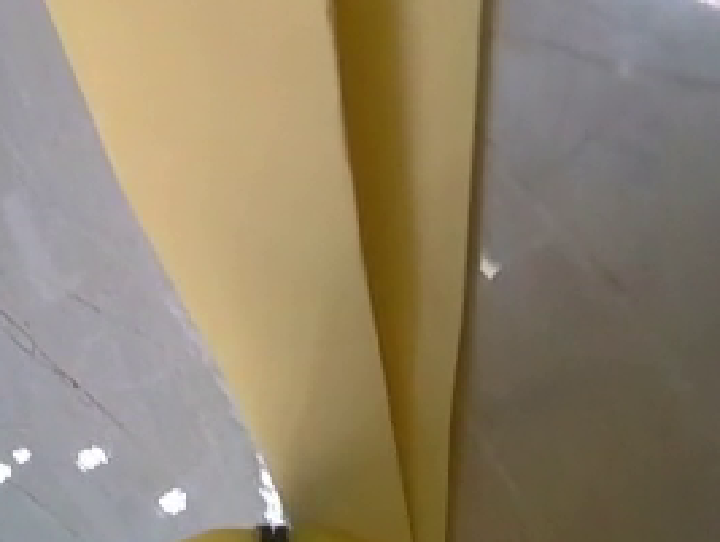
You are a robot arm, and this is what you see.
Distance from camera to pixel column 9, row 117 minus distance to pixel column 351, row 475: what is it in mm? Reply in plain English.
Roughly 23 millimetres farther from the camera.
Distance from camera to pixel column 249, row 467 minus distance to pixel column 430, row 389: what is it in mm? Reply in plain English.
Roughly 31 millimetres farther from the camera.
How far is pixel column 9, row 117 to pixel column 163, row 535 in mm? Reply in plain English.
The distance is about 55 millimetres.
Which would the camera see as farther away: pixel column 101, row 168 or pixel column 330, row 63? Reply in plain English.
I think pixel column 101, row 168.
